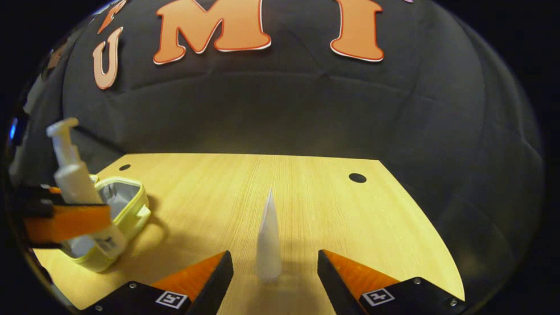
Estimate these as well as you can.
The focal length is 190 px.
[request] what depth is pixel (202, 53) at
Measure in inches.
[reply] 16.2 in
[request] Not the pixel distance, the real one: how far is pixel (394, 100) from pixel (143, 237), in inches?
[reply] 31.5 in
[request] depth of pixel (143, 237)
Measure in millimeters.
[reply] 262 mm
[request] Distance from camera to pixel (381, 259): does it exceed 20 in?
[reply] no
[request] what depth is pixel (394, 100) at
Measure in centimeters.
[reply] 49.0 cm
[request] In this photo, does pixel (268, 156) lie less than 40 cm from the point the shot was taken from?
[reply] no
